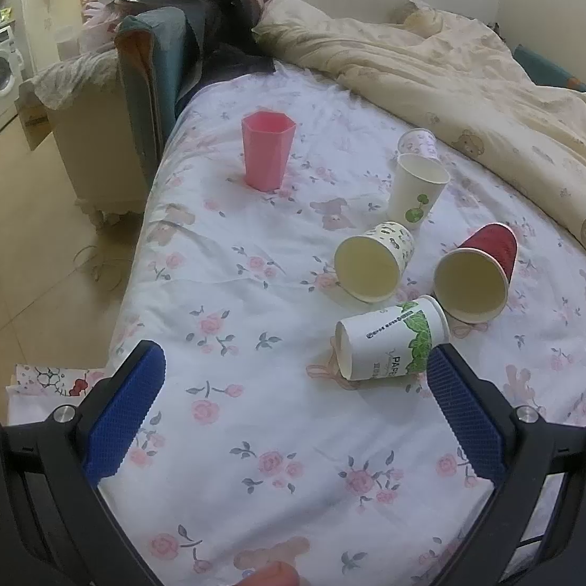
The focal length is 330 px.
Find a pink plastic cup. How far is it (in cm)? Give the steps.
Pixel: (267, 150)
Edges: (243, 151), (289, 151)
Size in the image = 289 - 243 = 46 px
True size: about 5.8 cm
Distance = focal length * true size / size in the image = 330 * 5.8 / 46 = 41.6 cm
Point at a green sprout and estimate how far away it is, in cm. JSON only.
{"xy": [414, 215], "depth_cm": 38.5}
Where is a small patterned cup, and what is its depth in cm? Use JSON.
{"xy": [417, 142], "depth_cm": 47.4}
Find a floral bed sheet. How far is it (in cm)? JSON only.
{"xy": [250, 443], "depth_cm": 20.9}
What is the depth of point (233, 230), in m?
0.363
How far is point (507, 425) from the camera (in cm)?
6.1
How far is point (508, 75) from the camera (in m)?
0.847
